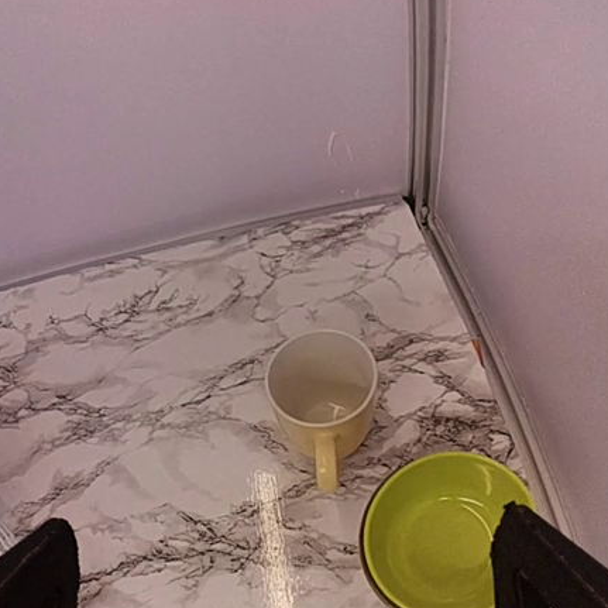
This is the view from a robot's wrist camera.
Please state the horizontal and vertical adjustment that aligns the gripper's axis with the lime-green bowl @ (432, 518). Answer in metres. 0.107 to the right, then 0.179 down
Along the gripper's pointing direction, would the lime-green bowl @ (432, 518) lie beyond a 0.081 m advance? yes
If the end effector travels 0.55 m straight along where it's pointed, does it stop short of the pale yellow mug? no
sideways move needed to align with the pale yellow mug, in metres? 0.037 to the right
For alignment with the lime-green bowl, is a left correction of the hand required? no
